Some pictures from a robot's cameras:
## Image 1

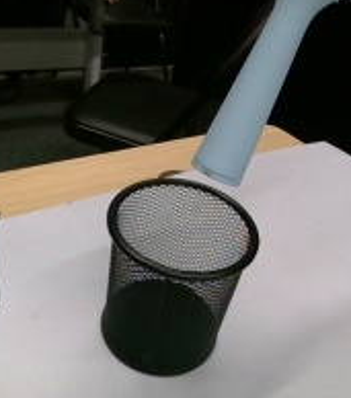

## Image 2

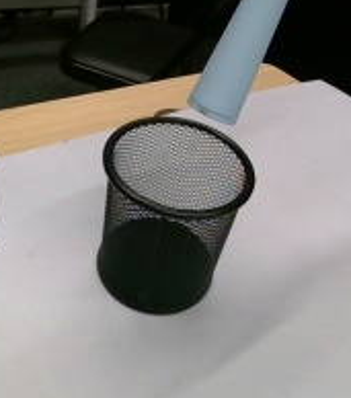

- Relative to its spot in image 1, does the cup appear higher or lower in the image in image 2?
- Higher
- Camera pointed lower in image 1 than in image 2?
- No
